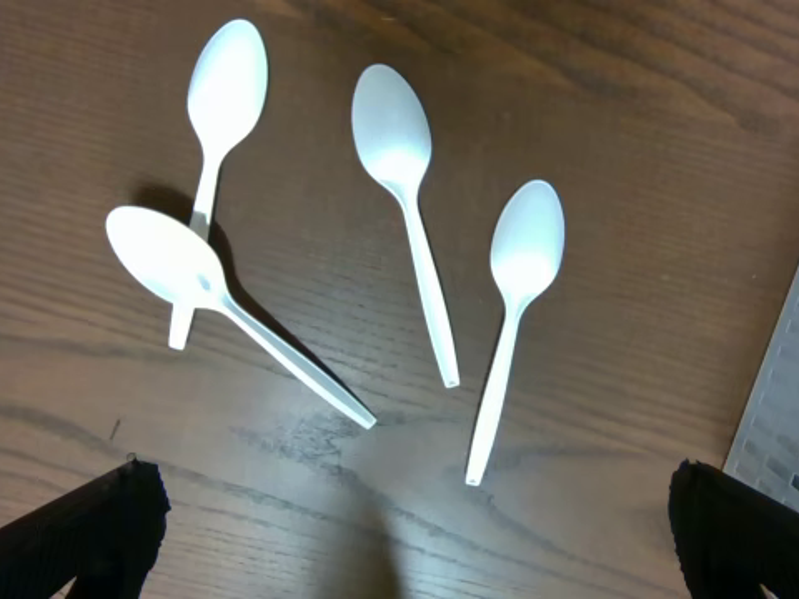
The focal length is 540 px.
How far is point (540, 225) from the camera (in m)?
0.277
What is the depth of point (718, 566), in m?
0.082
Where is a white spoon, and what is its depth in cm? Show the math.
Pixel: (392, 130)
Edge pixels: (377, 66), (436, 359)
Size in pixels = sqrt((436 - 377)**2 + (359 - 66)**2) = 299 px
Physical size ~ 15.2 cm
Distance = focal length * physical size / size in pixels = 540 * 15.2 / 299 = 27.5 cm
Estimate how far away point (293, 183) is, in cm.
27.4
